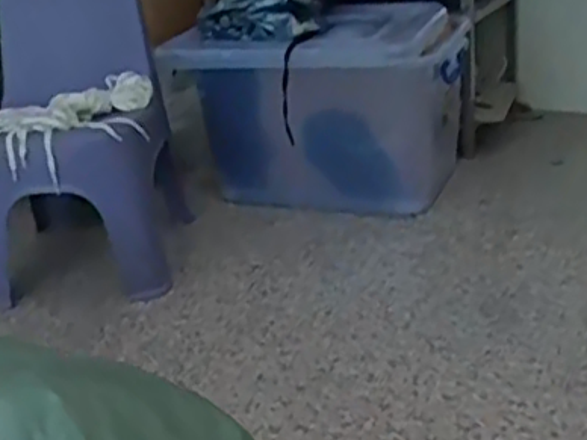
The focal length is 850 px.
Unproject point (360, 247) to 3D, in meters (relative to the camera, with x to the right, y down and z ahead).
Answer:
(0.139, 0.056, 1.744)

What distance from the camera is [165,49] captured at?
192.5cm

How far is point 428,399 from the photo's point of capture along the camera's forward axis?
1.266 m

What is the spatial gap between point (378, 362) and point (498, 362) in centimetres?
18.9

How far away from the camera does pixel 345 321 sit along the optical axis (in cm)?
147.2

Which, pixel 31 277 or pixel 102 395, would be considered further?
pixel 31 277

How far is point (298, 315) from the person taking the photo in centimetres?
150.0

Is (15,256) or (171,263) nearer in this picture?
(171,263)

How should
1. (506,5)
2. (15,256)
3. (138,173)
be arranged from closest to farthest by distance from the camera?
(138,173) → (15,256) → (506,5)

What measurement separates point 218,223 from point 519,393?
0.806 meters

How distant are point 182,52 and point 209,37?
9.1 cm

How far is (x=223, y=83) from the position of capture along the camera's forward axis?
1824 millimetres

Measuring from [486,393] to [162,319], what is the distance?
59.2cm

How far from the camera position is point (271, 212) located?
1875mm

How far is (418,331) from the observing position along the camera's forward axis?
1.407 metres

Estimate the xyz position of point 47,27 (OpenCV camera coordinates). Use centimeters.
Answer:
(-48.4, -37.9, 170.0)

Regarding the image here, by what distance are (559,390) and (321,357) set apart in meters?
0.371

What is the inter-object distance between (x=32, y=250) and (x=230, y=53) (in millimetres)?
605

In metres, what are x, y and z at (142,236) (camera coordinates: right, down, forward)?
(-0.282, 0.031, 1.607)

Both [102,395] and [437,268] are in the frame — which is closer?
[102,395]

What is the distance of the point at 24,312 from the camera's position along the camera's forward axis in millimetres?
1580

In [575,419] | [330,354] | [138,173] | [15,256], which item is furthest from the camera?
[15,256]

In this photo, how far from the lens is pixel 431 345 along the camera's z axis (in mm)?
1379
